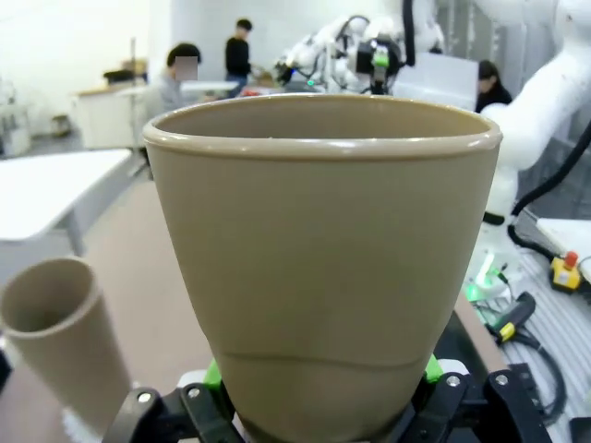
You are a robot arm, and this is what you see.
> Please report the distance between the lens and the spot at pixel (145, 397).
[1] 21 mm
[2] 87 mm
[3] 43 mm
2
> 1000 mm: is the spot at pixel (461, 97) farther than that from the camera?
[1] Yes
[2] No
1
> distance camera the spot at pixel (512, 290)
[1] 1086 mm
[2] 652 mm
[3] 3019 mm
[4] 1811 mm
2
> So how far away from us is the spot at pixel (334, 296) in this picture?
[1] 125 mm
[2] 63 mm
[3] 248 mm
2
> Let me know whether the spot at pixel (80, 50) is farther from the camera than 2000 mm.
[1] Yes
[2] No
1
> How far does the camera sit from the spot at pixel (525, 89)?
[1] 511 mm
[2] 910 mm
1
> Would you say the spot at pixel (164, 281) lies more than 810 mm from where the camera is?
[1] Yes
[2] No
2
